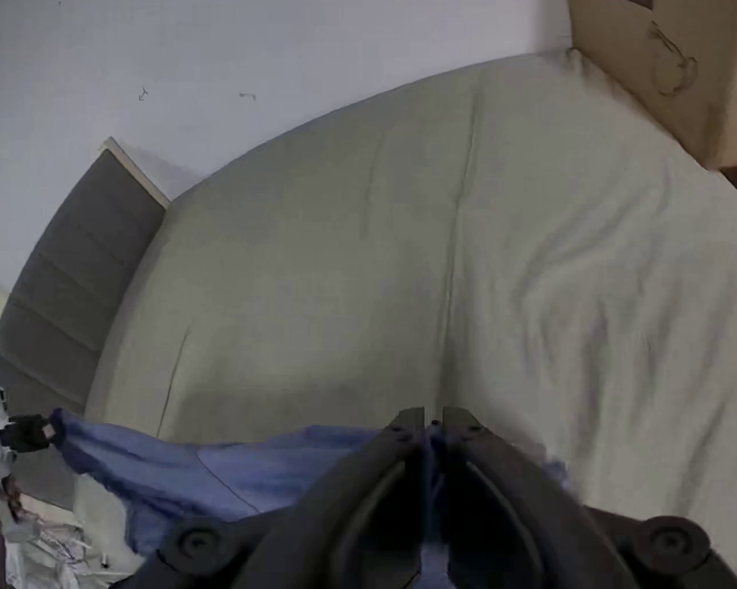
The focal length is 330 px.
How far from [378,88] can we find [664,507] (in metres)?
1.008

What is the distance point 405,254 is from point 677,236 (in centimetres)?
34.4

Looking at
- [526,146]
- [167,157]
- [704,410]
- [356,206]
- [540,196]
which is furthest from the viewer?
[167,157]

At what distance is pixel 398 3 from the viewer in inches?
23.12

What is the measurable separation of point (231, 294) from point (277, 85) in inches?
25.07

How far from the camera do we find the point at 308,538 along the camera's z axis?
49mm

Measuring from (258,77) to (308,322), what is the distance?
772 mm

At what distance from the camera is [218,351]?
0.495m

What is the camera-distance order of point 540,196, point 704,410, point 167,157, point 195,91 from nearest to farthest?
point 704,410, point 540,196, point 195,91, point 167,157

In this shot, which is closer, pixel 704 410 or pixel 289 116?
pixel 704 410

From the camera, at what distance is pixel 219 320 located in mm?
535

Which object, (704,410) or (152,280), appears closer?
(704,410)

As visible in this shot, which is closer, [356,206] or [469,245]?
[469,245]

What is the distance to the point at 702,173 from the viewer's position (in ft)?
0.859

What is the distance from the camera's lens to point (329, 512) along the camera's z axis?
0.188 ft

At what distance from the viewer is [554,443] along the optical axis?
229 millimetres

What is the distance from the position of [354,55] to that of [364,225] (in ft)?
1.877

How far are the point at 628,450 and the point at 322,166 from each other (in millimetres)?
691

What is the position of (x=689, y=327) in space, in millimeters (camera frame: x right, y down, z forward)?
(302, 37, 206)

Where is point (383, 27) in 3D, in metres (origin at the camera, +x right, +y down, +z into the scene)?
(0.004, -0.669, 0.645)

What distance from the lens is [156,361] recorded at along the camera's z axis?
22.88 inches

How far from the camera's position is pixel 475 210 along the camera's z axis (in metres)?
0.405

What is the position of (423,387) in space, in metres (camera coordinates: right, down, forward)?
(0.053, 0.093, 0.314)
